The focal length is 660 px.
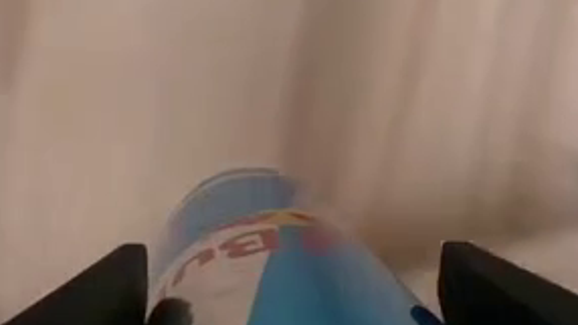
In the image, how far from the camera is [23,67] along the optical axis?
25.5 centimetres

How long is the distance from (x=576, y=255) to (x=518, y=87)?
3.03 inches

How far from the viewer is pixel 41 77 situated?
10.13 inches

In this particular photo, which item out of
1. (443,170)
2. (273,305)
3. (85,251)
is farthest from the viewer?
(443,170)

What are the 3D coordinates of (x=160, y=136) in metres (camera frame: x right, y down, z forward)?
(-0.054, -0.011, 0.271)

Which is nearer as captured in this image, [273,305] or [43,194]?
[273,305]

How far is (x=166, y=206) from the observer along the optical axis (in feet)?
0.912

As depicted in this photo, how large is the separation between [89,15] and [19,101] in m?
0.046

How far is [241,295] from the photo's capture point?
8.8 centimetres

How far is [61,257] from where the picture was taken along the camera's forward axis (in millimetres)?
274

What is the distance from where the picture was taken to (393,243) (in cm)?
30.0

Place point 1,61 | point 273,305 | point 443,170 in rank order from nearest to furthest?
point 273,305, point 1,61, point 443,170

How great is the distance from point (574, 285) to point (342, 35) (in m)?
0.136

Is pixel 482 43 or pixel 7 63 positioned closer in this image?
pixel 7 63

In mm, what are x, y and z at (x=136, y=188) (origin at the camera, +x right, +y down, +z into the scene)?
(-65, 11, 274)

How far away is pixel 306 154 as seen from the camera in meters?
0.284

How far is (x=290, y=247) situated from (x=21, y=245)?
0.205m

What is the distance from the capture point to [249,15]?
267mm

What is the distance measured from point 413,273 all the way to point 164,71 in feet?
0.420

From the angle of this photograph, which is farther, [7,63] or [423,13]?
[423,13]

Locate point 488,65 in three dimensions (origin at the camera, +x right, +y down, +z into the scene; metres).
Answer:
(0.086, -0.042, 0.290)

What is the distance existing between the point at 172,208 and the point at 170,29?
0.248ft

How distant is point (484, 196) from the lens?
30.3cm
